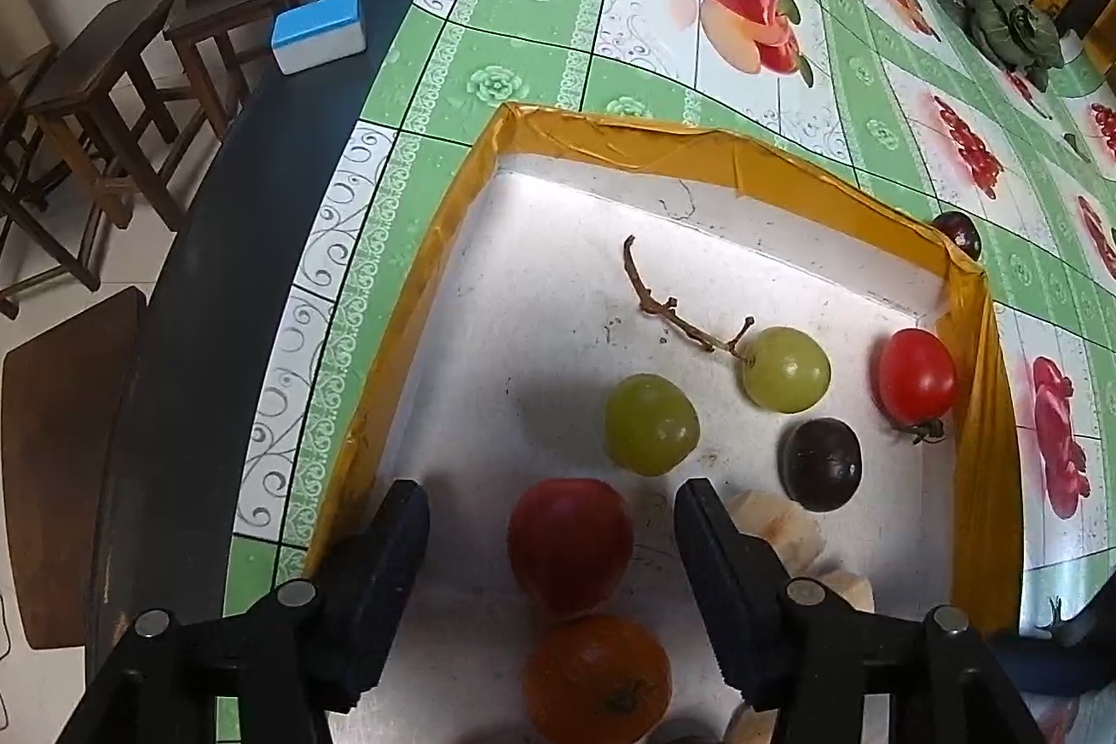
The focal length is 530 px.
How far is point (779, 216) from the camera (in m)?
0.159
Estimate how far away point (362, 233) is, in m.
0.149
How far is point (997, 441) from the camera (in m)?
0.127
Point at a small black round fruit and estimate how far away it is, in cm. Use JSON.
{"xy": [820, 455], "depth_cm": 13.4}
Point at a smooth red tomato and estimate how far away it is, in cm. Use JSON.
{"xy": [569, 527], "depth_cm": 11.2}
